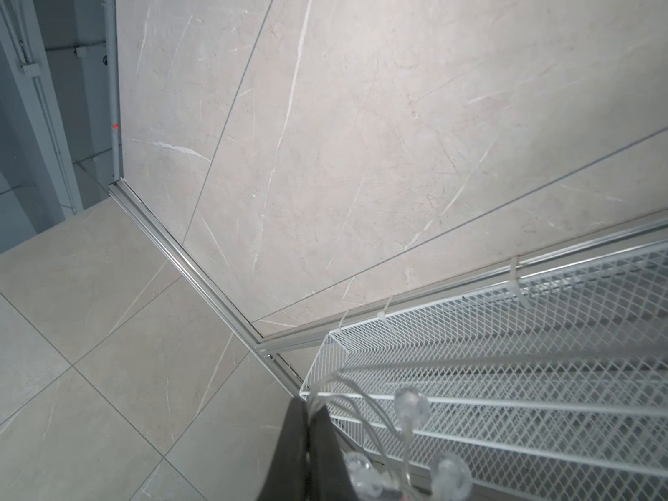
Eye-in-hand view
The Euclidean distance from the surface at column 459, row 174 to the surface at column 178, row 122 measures 391 millimetres.
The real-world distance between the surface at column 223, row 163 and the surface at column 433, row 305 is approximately 328 millimetres.
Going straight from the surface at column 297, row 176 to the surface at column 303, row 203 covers 34 millimetres.
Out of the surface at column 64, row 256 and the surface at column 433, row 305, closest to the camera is the surface at column 433, row 305.
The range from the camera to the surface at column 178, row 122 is 402 millimetres.
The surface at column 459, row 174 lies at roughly 245 millimetres from the camera.
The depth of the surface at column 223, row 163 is 395 millimetres.
